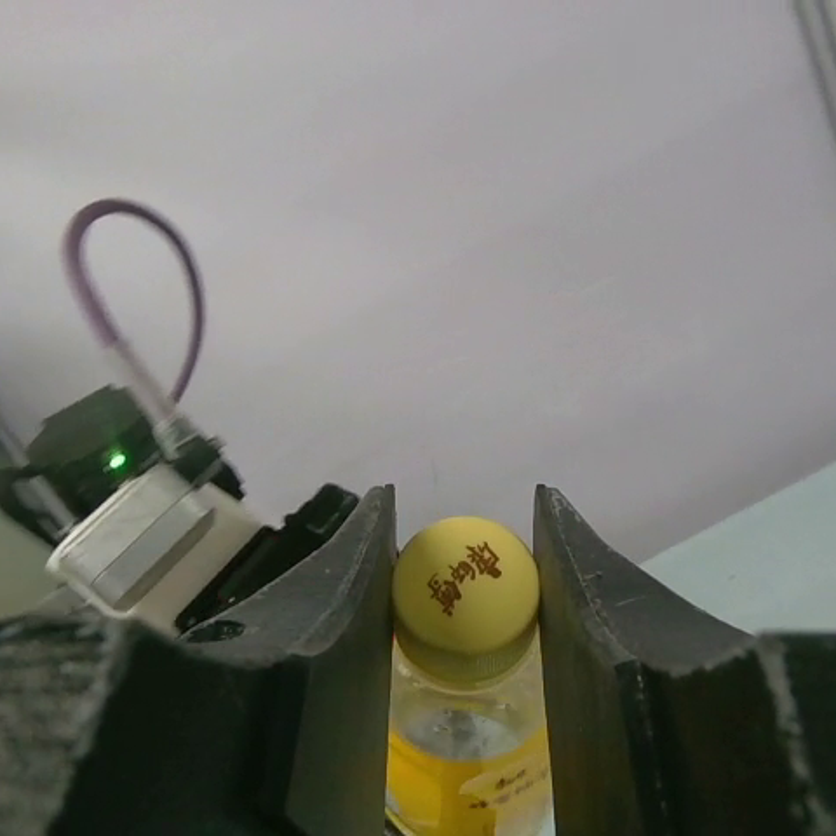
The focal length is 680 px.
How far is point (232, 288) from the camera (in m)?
0.767
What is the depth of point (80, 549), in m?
0.208
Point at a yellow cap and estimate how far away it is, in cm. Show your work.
Position in the image: (465, 575)
Opposite edges: (465, 518), (465, 683)
Size in the image = 683 - 518 = 165 px
Real size ≈ 3.0 cm
Depth = focal length * real size / size in the image = 680 * 3.0 / 165 = 12.4 cm
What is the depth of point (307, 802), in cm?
6.9
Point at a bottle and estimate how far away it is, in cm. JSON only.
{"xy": [465, 730], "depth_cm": 15.9}
